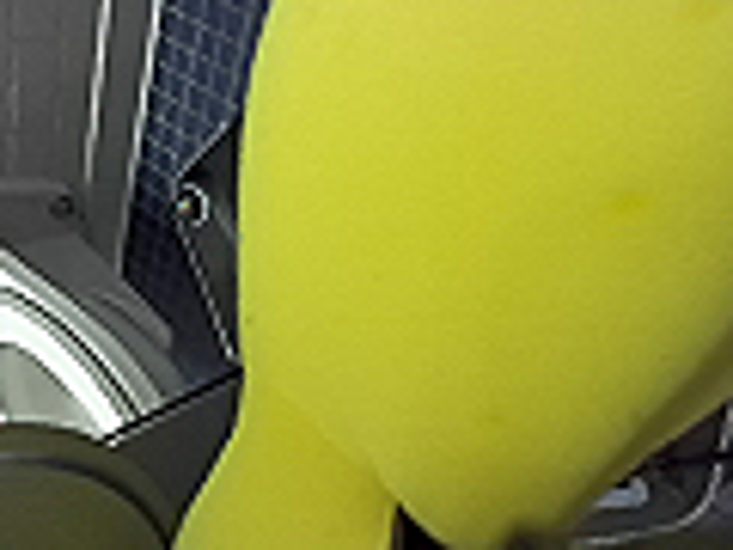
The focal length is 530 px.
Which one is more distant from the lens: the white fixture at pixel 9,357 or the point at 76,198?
The point at 76,198.
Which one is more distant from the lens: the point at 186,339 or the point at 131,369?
The point at 186,339.
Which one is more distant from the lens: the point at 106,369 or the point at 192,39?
The point at 192,39.
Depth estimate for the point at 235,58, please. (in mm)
969 mm.
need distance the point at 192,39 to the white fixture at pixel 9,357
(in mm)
648 mm.
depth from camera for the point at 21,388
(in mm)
866 mm.
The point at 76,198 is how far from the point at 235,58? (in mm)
446 mm.
